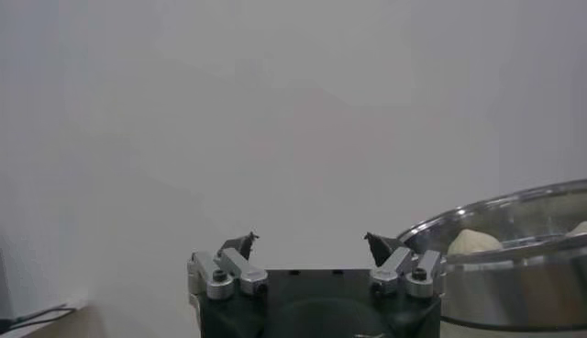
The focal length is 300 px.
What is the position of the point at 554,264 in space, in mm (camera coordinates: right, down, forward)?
(218, 79, 250)

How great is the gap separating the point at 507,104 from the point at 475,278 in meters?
0.651

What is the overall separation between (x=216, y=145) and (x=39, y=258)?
48.3cm

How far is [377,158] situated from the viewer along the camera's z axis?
2.384 ft

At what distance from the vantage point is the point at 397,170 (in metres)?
0.727

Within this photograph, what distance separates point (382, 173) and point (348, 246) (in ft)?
0.629

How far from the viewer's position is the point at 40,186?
0.693 metres

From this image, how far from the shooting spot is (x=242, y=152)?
712 mm

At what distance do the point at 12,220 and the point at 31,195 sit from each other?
0.072 metres

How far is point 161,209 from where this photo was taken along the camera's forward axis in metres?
0.700

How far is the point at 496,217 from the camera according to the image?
18.49 inches

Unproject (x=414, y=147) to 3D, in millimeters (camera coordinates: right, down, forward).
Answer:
(289, -56, 731)

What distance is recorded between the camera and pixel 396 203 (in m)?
0.722

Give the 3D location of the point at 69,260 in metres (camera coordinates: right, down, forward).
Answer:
(-0.523, 0.208, 0.690)

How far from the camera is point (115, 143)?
700 millimetres

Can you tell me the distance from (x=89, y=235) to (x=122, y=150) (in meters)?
0.211

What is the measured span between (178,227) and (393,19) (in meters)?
0.723

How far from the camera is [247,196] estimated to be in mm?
709
